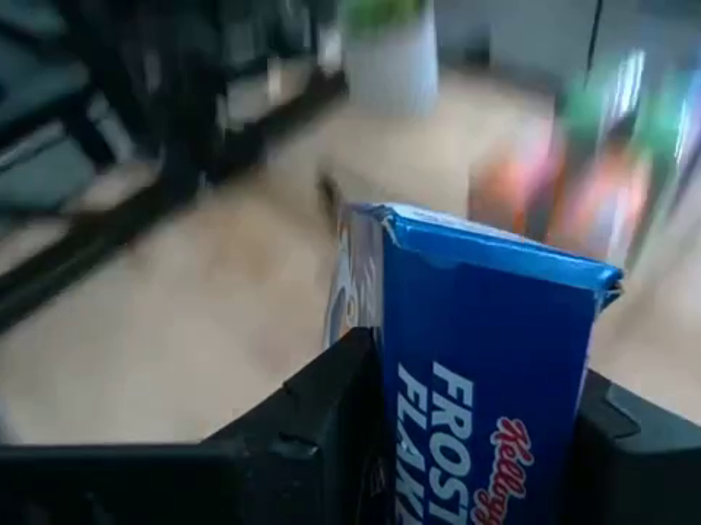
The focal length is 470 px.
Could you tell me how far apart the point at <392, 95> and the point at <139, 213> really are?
36.9 cm

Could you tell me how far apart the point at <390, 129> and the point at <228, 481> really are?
62.4 cm

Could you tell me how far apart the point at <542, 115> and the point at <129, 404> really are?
56.0 cm

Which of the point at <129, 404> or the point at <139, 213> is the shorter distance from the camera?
The point at <129, 404>

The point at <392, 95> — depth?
66.3 cm

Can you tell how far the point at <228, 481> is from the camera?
3.6 cm

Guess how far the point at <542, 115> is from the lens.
57.2 cm

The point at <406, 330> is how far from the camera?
7.3 cm

